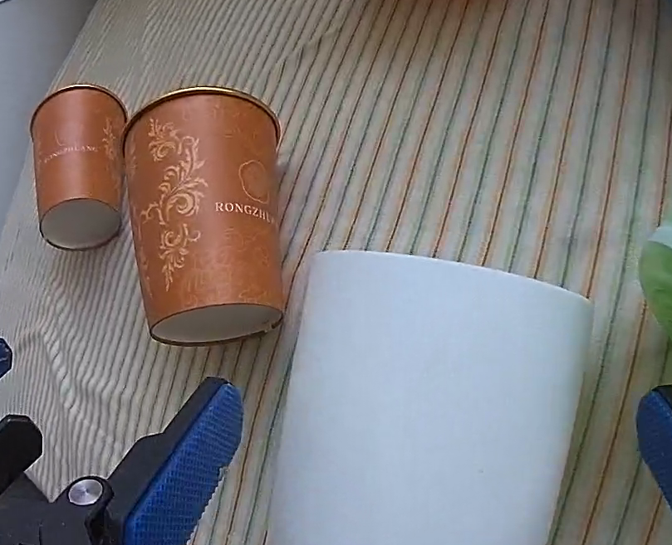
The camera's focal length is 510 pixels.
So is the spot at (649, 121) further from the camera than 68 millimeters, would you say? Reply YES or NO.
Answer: YES.
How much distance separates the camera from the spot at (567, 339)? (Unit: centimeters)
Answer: Close to 9.8 centimeters.
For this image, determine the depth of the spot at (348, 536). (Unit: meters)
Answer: Estimated at 0.094 meters.
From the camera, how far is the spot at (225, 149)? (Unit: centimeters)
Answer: I'd say 17.8 centimeters.
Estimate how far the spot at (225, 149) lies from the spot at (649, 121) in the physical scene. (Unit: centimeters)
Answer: Approximately 14.9 centimeters.
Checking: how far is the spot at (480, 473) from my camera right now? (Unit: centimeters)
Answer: It's about 9.1 centimeters away.
